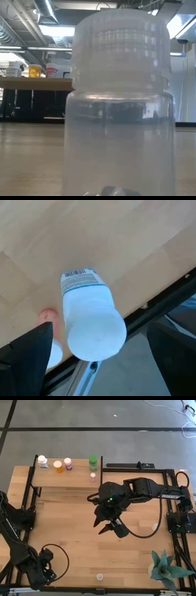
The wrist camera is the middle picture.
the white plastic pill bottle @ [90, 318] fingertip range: 1 centimetre
